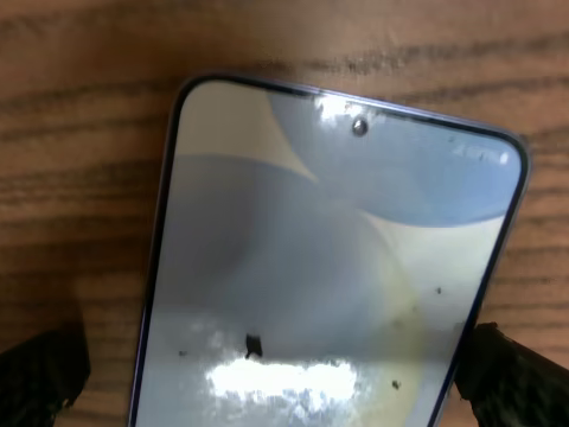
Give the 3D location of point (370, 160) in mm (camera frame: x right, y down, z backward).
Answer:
(18, -11, -84)

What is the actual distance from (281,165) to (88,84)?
4.5 centimetres

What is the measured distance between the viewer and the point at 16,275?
0.087 meters

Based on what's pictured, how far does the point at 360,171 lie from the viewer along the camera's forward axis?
8.5cm

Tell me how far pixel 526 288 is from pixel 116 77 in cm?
11.0

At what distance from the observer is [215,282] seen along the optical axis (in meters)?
0.088

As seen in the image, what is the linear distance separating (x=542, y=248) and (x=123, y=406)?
0.375 ft

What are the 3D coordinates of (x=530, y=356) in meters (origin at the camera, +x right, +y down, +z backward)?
(0.049, 0.028, -0.080)

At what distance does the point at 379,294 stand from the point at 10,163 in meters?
0.090

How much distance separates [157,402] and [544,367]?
85 millimetres

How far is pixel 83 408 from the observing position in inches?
3.86

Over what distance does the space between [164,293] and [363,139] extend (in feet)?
0.186

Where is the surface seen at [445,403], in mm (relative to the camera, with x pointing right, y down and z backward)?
(43, 51, -105)

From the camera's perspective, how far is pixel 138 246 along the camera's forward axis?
0.290 feet

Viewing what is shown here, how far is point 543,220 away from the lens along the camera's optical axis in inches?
3.81

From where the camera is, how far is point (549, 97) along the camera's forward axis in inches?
3.52

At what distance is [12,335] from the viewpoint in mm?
91

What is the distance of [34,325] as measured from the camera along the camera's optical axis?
3.58 inches
